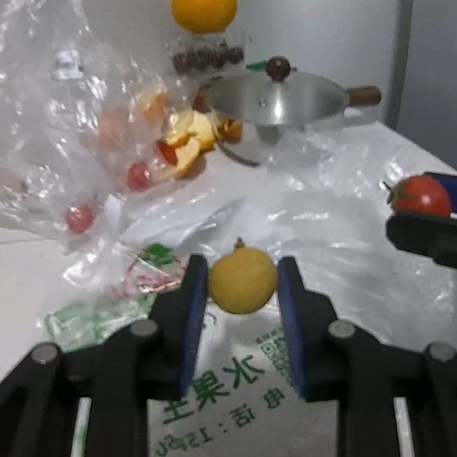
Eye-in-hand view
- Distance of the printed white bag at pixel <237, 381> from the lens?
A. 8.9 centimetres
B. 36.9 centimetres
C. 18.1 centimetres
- C
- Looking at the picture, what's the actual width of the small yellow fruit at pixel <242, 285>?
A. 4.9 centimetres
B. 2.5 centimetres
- B
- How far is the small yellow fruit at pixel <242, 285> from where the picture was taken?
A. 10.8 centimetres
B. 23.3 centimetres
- A
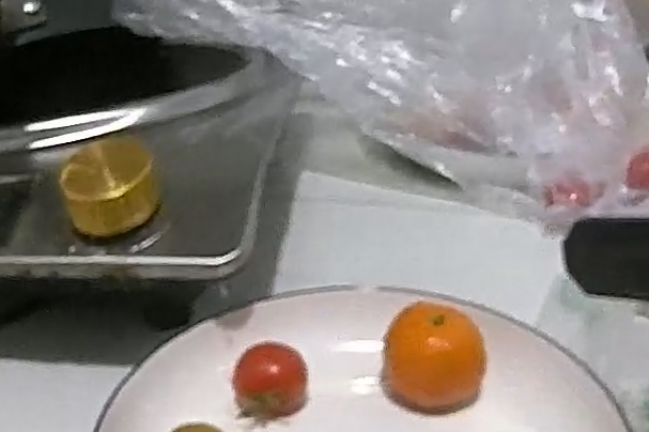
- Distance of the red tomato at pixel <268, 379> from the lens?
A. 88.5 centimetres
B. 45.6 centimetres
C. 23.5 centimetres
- C
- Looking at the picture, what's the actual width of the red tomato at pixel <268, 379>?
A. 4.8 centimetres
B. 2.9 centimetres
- B
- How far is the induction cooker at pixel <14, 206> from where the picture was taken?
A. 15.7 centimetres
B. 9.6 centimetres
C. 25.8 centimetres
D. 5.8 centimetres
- C
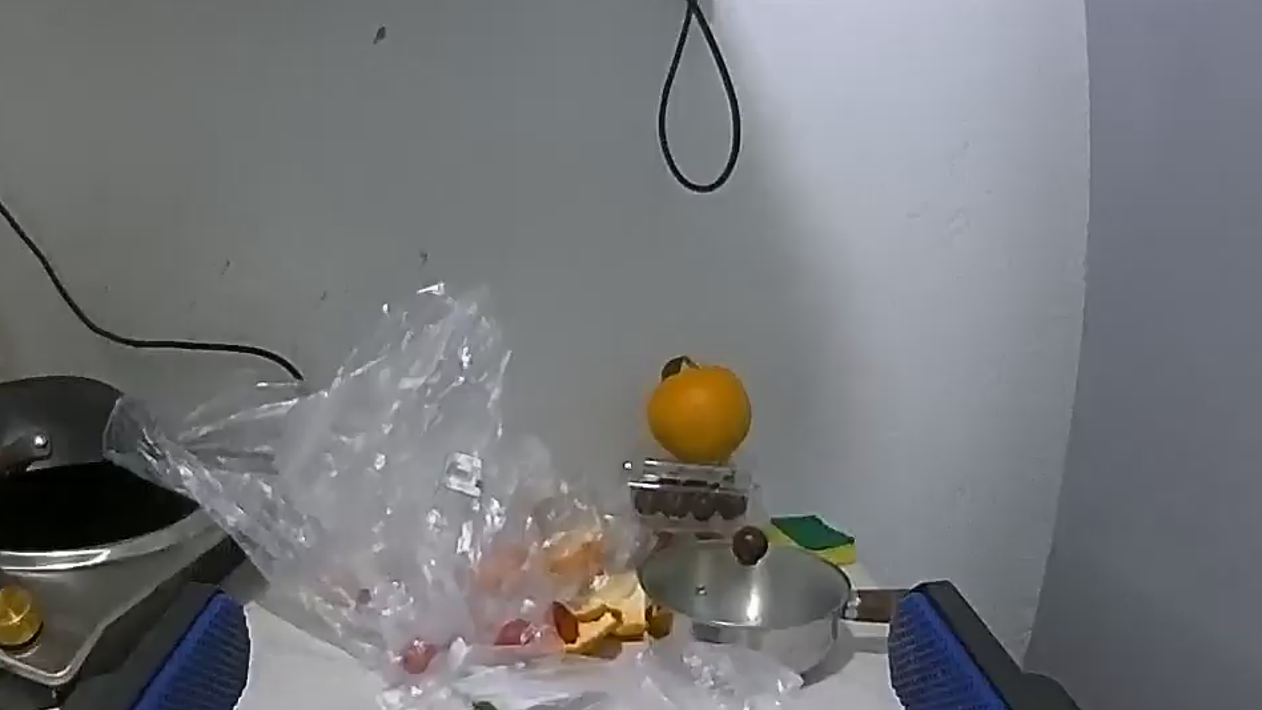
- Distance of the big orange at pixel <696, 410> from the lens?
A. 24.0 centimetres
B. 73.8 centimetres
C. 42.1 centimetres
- B
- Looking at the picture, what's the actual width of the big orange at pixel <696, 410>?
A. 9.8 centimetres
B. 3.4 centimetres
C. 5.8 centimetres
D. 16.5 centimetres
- A
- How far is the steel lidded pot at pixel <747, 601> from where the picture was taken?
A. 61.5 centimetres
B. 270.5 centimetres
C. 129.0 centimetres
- A
